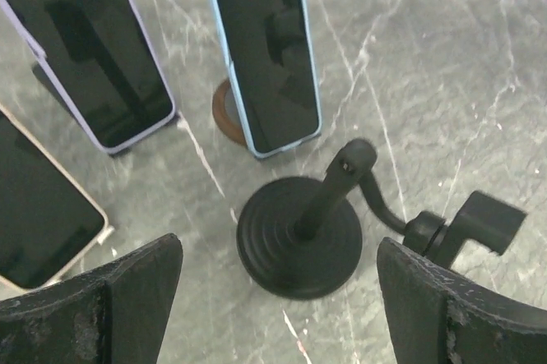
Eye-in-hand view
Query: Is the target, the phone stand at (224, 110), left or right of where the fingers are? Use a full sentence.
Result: From the hand's current position, the phone stand at (224, 110) is to the left.
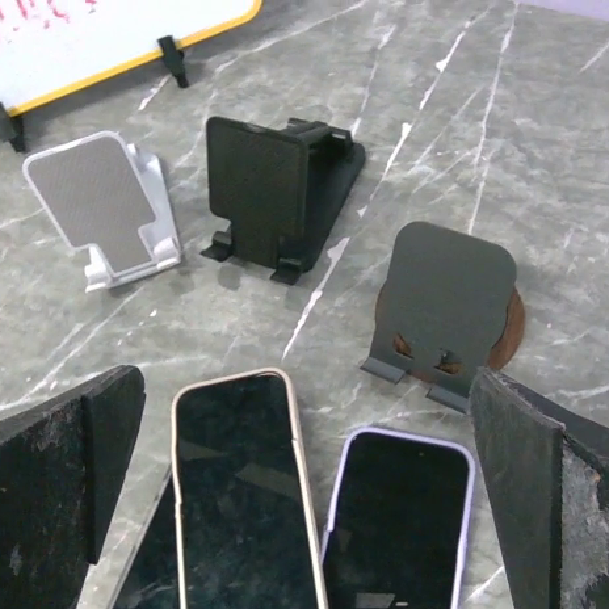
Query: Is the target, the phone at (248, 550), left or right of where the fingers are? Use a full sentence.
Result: From the hand's current position, the phone at (248, 550) is to the left.
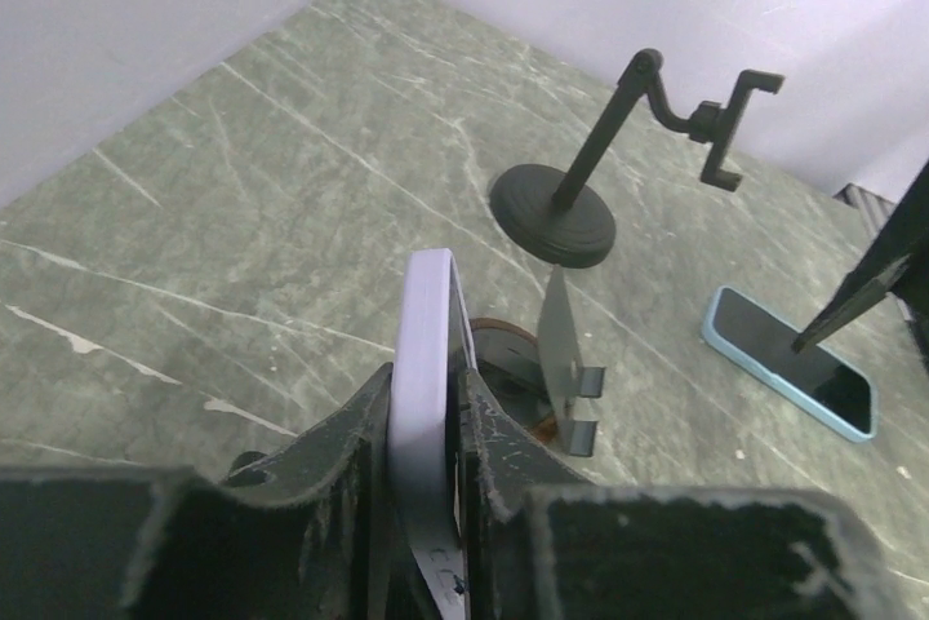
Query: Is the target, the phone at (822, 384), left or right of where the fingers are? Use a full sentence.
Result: From the hand's current position, the phone at (822, 384) is to the right.
